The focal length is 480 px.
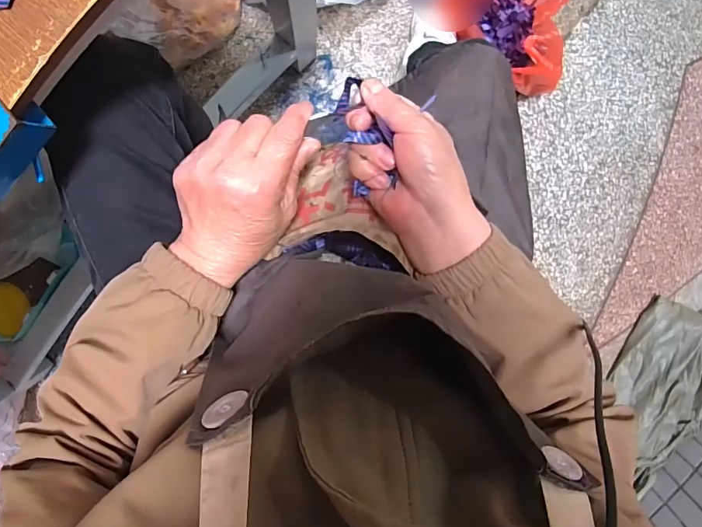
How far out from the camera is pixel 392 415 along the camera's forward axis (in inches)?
8.35

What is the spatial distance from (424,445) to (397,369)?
0.048m

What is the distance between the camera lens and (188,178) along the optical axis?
11.57 inches

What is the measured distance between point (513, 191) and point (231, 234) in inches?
11.82

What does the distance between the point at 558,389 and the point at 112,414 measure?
0.323 m

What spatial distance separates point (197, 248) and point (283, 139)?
3.85 inches

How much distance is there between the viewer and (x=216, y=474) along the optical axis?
17.3 centimetres

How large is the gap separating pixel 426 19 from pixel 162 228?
65.9 cm

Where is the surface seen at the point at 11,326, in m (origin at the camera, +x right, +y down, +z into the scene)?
(-0.623, 0.101, 0.713)

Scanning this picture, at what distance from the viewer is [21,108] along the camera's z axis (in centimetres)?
23.2

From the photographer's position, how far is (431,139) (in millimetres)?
307

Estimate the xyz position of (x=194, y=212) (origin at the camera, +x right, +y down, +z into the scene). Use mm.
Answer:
(-104, -36, 309)

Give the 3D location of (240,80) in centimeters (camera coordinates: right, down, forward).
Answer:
(-17.2, -30.5, 72.9)

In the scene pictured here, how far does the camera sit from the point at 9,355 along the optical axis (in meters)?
0.813

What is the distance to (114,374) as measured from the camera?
28.6 cm

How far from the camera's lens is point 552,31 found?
0.701 m

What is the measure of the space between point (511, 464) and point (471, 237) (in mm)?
154

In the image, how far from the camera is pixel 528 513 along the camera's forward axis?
0.180m
